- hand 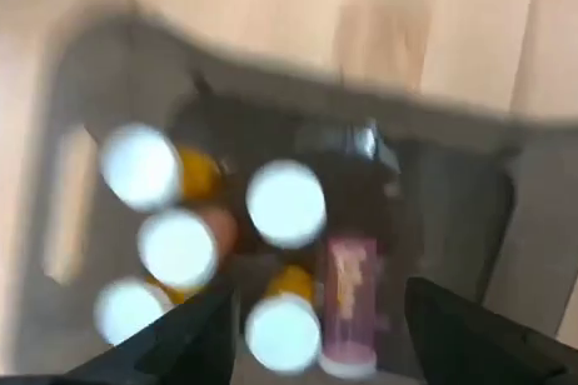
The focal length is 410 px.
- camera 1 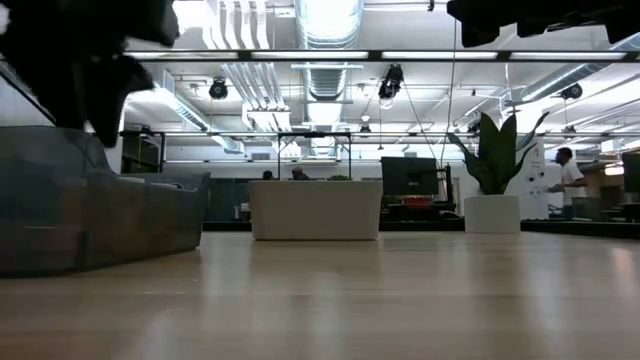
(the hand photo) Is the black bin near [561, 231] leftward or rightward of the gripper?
Going by the photo, right.
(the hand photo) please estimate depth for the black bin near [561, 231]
Somewhere near 20 centimetres.
